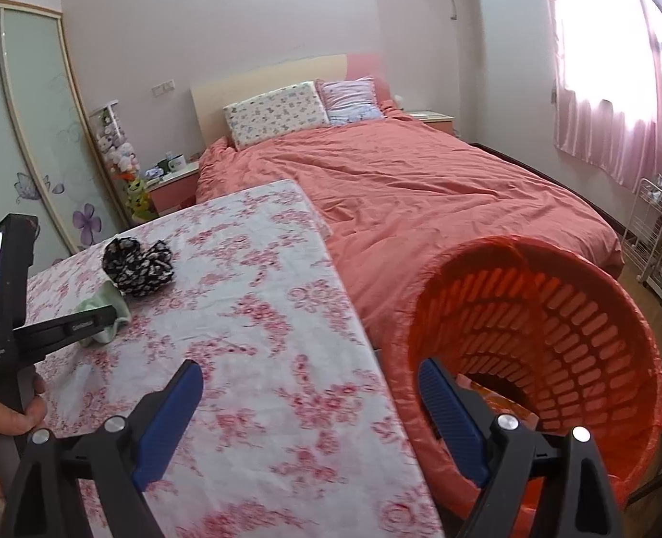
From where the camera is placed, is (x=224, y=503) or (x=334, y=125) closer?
(x=224, y=503)

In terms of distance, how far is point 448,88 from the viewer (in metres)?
2.312

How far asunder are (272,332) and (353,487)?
126 millimetres

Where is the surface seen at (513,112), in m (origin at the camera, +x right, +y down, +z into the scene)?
(1.711, -1.474, 2.073)

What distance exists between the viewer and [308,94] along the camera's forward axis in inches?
72.53

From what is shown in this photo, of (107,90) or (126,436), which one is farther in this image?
(107,90)

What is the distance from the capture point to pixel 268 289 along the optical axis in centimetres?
25.3

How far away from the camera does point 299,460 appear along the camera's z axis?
5.33 inches

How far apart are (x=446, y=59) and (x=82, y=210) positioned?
3261 mm

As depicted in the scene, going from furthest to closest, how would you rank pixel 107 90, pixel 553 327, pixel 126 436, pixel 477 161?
pixel 107 90
pixel 477 161
pixel 553 327
pixel 126 436

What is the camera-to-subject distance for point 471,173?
3.469 feet

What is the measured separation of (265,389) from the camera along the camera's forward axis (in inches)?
6.90

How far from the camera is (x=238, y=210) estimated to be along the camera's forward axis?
39.7 cm

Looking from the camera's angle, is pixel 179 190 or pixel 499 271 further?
pixel 179 190

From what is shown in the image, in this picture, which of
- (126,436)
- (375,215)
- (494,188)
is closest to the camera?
(126,436)

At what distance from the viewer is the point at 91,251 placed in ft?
1.328

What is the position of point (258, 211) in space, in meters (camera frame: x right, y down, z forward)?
(-0.097, -0.079, 0.385)

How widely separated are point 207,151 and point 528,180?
1.869 m

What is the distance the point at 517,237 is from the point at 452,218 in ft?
1.751

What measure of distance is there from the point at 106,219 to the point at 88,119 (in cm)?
85.6

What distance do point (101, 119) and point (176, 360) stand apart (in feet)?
7.605

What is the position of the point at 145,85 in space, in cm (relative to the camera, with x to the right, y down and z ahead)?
(-134.2, -141.0, 156.8)

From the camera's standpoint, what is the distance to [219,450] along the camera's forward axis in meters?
0.142
